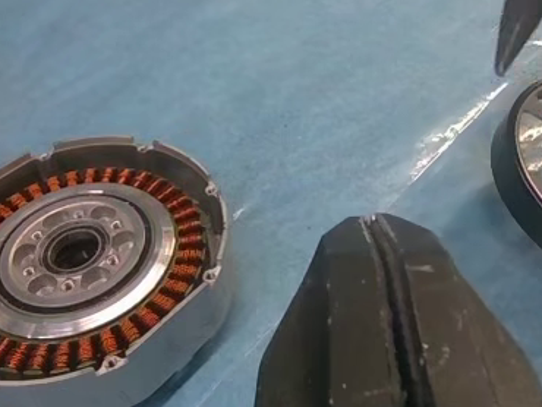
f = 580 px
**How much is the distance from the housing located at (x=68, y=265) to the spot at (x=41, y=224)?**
1.8 cm

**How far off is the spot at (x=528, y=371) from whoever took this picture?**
6.6 cm

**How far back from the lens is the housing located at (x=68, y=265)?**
17.6 cm

